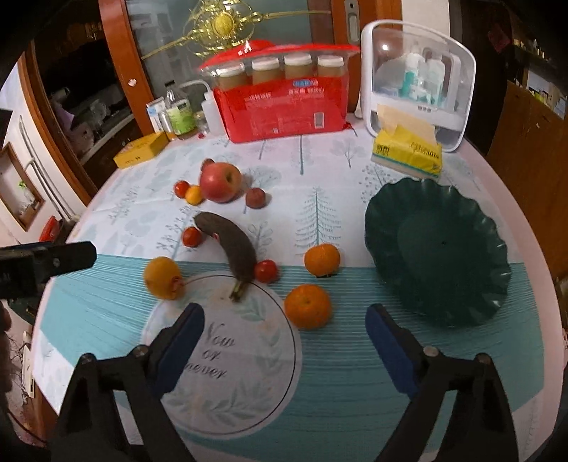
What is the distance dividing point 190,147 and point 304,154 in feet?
1.08

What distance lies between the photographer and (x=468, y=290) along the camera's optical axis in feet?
0.65

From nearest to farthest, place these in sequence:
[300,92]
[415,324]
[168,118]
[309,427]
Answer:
[309,427] → [415,324] → [300,92] → [168,118]

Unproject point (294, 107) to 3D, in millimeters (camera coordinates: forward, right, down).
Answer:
(396, 22, -291)

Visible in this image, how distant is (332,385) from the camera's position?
17.8 cm

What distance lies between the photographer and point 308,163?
0.39 m

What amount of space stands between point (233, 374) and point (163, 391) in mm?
158

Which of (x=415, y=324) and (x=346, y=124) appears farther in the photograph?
(x=346, y=124)

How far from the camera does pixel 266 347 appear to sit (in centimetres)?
21.0

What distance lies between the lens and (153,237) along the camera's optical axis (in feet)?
1.07

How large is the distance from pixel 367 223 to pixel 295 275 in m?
0.11

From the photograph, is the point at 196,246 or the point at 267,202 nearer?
the point at 196,246

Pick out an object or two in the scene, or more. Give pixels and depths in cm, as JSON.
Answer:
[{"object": "dark green scalloped plate", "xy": [462, 291], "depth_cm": 19.9}, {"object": "large round orange", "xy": [308, 306], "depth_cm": 19.8}, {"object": "tablecloth", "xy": [227, 355], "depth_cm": 20.7}, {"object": "dark overripe banana", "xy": [231, 250], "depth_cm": 25.7}, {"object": "red apple", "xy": [220, 181], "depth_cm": 31.1}]

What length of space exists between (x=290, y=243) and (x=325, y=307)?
0.11 meters

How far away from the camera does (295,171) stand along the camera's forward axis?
1.240 ft

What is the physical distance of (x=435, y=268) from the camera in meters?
0.23

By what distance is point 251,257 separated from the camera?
0.840 feet

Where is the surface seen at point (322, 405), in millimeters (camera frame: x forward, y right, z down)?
(166, 37, 156)
